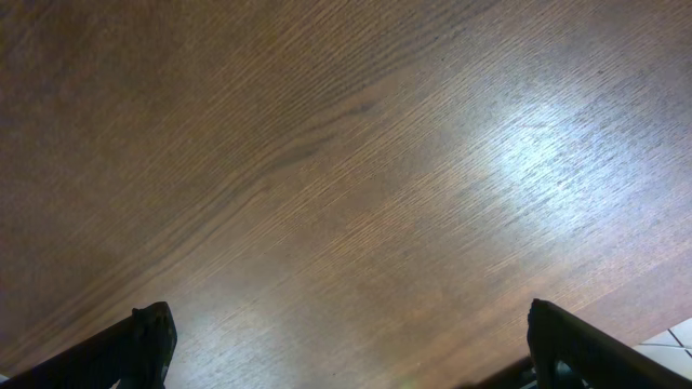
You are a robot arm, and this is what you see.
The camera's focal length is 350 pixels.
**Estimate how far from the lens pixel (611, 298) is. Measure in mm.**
That's 336 mm.

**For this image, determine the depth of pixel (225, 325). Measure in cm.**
Looks like 32.2 cm.

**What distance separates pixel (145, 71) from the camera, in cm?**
Pixel (145, 71) sits about 22.8 cm away.

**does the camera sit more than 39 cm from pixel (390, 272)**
Nope.

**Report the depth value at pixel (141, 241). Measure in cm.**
About 28.0 cm from the camera.

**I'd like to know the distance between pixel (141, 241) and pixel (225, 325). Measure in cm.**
roughly 10.8 cm

